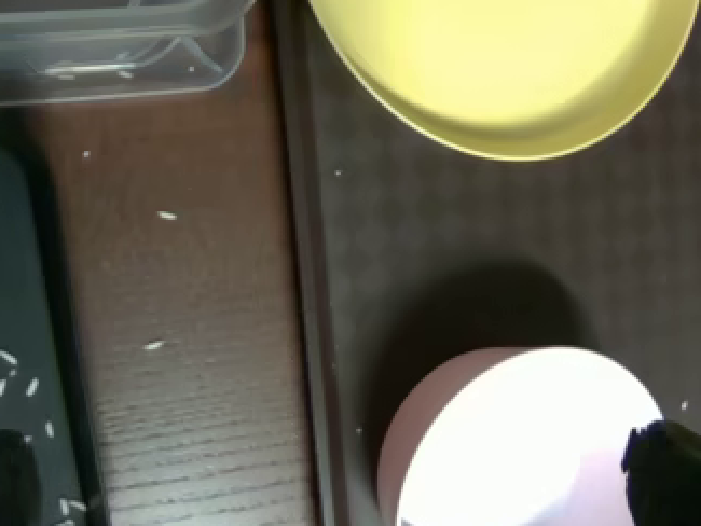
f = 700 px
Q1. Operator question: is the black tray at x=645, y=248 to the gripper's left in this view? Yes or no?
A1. no

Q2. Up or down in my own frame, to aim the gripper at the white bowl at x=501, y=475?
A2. down

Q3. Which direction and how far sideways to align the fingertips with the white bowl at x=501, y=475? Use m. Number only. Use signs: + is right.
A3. +0.072

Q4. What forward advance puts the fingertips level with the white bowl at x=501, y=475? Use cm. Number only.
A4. 14.1

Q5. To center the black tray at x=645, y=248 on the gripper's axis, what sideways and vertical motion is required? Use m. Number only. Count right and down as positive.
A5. [+0.147, +0.083]

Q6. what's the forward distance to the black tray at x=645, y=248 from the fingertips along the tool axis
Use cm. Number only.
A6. 21.3

